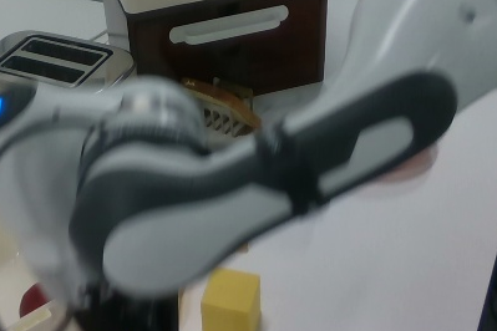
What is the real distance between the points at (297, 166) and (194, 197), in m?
0.06
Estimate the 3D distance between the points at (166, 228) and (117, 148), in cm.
7.0
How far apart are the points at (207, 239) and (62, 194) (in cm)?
13.2
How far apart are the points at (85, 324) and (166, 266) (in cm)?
19.6
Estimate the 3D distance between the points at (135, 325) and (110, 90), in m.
0.21
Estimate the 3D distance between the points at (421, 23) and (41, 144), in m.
0.27
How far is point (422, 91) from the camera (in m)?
0.46
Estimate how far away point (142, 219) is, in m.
0.46
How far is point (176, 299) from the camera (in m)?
0.71
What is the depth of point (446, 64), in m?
0.47
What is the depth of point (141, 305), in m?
0.63
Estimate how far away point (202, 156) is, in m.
0.51
